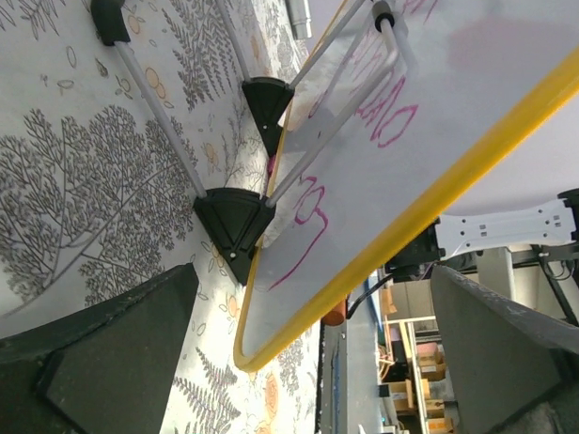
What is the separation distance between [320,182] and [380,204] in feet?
0.223

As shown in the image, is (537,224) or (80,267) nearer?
(80,267)

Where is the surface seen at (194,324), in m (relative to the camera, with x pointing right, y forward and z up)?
(-0.046, 0.199, -0.052)

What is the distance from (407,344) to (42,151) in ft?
14.694

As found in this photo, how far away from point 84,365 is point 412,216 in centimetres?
8.6

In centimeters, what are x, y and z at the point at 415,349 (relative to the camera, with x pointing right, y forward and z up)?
(132.7, 412.8, -139.4)

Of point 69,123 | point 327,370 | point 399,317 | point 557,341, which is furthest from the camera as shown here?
point 399,317

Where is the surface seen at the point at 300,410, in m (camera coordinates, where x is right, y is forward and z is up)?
(0.009, 0.338, -0.164)

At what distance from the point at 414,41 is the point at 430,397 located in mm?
4403

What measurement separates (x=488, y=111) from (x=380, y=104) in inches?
3.02

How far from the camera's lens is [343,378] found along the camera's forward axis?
526mm

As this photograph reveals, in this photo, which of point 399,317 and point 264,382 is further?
point 399,317

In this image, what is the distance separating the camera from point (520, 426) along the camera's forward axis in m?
0.079

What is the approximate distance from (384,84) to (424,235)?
0.424 metres

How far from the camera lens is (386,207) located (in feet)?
0.410

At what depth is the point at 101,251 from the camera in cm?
14.7

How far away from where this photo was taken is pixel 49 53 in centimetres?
14.0

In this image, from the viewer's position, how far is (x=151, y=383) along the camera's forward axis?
0.112m

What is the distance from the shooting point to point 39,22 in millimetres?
138

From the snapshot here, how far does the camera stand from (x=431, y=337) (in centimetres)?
428.0

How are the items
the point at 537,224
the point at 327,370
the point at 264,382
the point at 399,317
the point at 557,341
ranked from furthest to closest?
the point at 399,317 → the point at 537,224 → the point at 327,370 → the point at 264,382 → the point at 557,341

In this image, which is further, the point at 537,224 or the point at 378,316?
the point at 378,316

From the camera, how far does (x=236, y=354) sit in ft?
0.611
